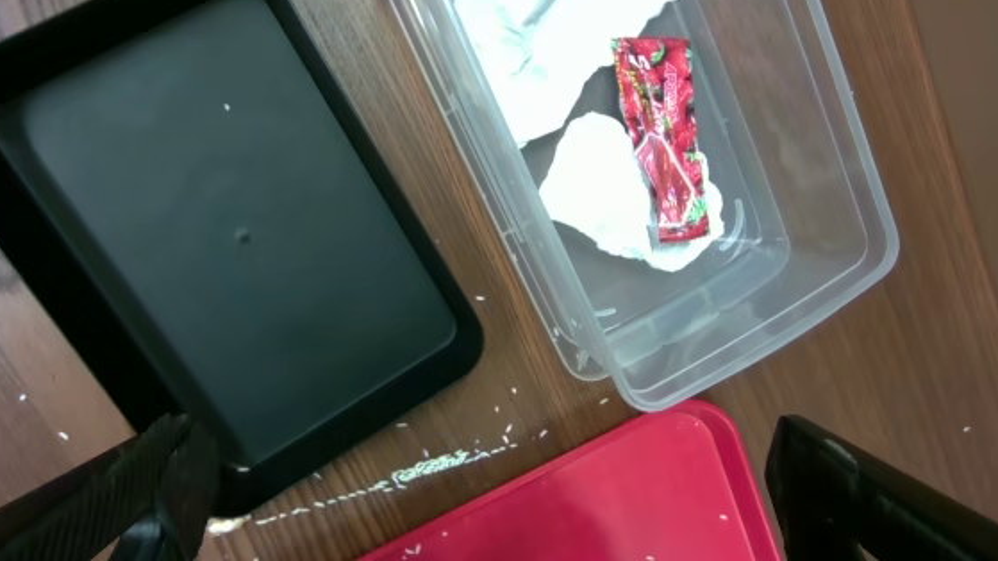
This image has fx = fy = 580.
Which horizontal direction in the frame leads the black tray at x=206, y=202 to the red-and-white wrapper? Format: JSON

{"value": "right"}

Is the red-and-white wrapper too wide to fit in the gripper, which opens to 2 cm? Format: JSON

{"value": true}

